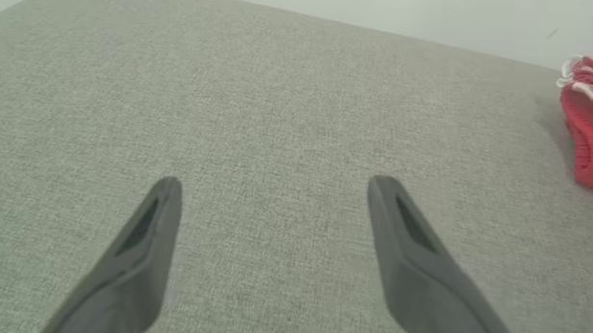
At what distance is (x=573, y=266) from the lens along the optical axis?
0.816ft

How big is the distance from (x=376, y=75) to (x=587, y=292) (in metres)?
0.215

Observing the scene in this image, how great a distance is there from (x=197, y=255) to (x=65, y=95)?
0.157 m

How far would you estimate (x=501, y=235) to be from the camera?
0.839ft

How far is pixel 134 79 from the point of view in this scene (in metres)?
0.318

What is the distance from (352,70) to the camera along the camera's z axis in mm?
378

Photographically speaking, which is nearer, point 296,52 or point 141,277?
point 141,277

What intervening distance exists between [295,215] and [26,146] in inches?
6.21

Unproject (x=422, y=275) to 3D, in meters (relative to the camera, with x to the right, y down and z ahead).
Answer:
(0.021, 0.018, 0.078)

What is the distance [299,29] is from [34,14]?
0.802ft

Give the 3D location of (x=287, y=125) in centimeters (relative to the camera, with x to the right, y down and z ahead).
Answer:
(-0.5, -2.6, 29.8)

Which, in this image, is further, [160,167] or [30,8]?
[30,8]

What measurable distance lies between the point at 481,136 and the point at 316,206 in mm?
146

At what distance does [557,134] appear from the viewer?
0.348 metres

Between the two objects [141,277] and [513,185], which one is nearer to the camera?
[141,277]

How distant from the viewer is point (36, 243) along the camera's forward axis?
210 millimetres

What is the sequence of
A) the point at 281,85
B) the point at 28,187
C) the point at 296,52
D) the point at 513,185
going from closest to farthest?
the point at 28,187 < the point at 513,185 < the point at 281,85 < the point at 296,52

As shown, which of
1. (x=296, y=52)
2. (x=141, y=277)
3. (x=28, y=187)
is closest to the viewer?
(x=141, y=277)

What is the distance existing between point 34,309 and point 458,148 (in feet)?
0.849

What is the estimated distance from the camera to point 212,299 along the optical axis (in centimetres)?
20.3

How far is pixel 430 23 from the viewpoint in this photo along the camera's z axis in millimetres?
664

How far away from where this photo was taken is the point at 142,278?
0.261ft

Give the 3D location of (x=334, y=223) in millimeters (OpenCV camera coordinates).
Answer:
(20, 30, 244)
